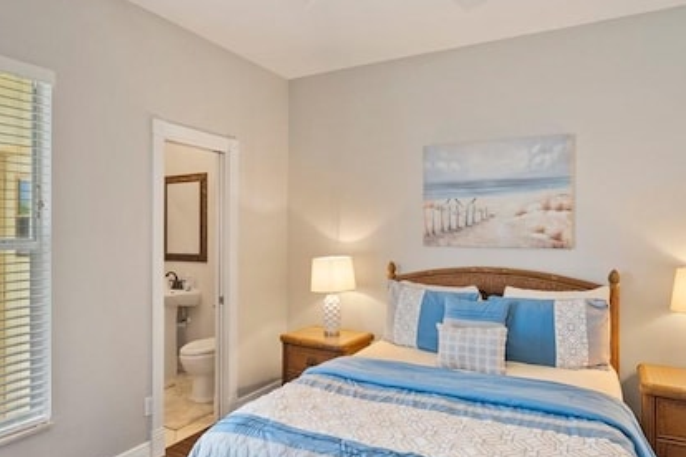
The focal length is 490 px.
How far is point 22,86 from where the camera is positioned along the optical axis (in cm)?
237

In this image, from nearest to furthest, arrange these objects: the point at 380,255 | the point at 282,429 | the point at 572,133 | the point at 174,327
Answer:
1. the point at 282,429
2. the point at 572,133
3. the point at 380,255
4. the point at 174,327

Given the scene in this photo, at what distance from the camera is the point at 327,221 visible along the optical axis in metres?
4.11

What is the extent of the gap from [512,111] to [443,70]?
0.61 m

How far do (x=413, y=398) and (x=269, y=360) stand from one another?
2.15 meters

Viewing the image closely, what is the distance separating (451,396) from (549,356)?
90cm

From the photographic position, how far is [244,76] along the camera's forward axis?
3.82m

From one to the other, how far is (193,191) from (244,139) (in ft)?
3.56

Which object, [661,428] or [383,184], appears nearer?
[661,428]

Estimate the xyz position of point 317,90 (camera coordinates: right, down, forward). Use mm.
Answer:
(-224, -1180, 4197)

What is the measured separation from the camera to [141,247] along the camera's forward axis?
2.98 meters

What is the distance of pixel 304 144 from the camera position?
4.25 meters

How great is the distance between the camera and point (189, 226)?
15.4ft

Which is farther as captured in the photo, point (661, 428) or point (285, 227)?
point (285, 227)

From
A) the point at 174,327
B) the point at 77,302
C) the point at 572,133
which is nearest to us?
the point at 77,302

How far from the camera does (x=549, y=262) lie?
3.30 m

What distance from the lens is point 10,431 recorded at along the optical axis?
7.44 feet

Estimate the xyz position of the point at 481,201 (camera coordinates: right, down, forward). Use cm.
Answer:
(97, -19, 350)

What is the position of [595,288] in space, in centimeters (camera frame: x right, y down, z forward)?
(157, 38, 311)

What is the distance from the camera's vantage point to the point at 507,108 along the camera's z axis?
3464 millimetres

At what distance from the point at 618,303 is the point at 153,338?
2.92m

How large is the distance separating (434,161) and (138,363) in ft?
8.03

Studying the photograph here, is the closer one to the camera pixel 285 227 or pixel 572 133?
pixel 572 133
